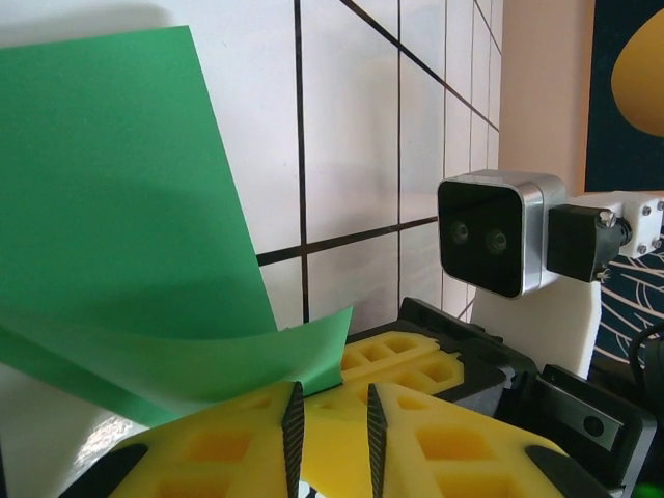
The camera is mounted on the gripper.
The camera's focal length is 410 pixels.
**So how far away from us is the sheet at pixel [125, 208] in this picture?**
about 88 mm

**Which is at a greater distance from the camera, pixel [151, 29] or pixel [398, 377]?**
pixel [398, 377]

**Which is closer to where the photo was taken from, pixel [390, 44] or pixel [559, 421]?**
pixel [559, 421]

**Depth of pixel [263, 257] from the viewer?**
about 132 mm

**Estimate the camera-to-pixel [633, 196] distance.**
about 143 mm

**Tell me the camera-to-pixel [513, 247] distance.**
about 143 mm

